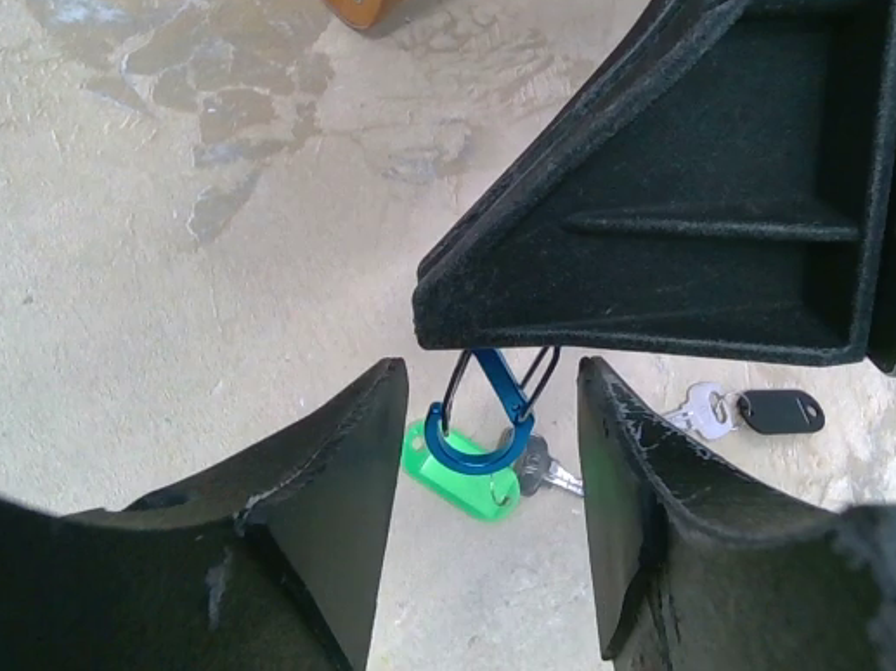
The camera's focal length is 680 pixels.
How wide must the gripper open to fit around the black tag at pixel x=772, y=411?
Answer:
2.1 cm
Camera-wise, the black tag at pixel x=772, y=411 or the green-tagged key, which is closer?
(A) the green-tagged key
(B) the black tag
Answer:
A
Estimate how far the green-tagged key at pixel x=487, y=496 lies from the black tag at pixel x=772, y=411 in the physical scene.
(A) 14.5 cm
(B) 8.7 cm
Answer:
A
